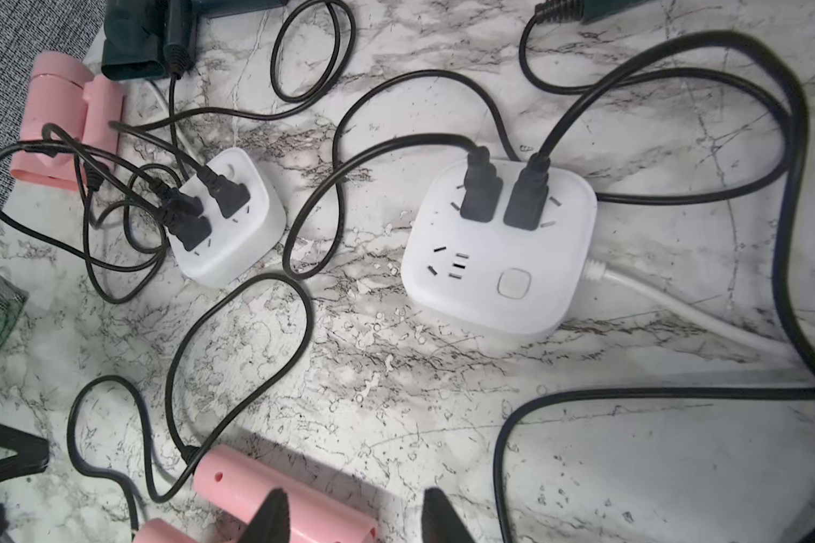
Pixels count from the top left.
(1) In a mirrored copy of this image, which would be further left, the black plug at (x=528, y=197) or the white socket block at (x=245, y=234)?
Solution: the black plug
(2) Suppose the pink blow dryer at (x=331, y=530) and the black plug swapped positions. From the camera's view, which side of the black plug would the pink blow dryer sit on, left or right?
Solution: right
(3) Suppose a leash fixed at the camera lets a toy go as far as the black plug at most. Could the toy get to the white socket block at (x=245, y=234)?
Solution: no
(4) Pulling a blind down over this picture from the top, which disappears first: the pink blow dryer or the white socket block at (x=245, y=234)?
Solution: the white socket block
